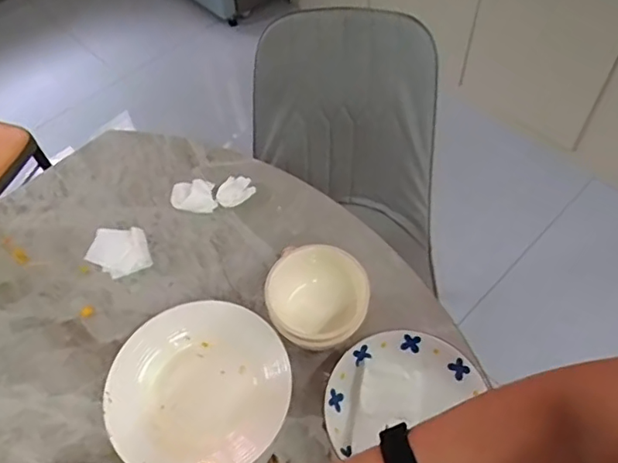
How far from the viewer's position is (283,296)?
2.331 ft

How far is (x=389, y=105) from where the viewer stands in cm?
108.3

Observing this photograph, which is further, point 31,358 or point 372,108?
point 372,108

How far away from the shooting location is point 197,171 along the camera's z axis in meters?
0.895

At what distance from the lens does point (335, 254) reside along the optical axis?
68.7 cm

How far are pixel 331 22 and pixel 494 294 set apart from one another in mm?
1168

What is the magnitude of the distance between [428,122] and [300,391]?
65.7 cm

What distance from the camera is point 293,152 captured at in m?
1.170

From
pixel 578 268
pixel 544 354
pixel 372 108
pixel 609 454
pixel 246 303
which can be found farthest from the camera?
pixel 544 354

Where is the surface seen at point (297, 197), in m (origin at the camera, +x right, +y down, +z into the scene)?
(-0.017, -0.053, 0.841)

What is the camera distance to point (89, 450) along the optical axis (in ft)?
2.151

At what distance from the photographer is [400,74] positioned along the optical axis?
104.7cm

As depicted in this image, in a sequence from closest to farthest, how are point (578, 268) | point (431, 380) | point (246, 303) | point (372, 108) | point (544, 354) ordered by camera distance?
point (431, 380) → point (246, 303) → point (372, 108) → point (578, 268) → point (544, 354)

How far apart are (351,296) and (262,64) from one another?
1.814 feet

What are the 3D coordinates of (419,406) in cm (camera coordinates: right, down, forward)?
(13.3, 21.1, 65.6)

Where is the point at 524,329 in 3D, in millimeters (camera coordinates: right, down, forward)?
(754, 342, 1906)

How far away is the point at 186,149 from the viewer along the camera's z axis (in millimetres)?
916

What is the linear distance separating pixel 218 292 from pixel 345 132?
1.638 ft

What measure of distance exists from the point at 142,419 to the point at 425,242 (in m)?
0.729

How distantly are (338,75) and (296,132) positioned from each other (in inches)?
6.32

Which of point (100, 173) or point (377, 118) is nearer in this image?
point (100, 173)

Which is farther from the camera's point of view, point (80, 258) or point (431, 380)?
point (80, 258)

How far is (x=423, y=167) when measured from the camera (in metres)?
1.177
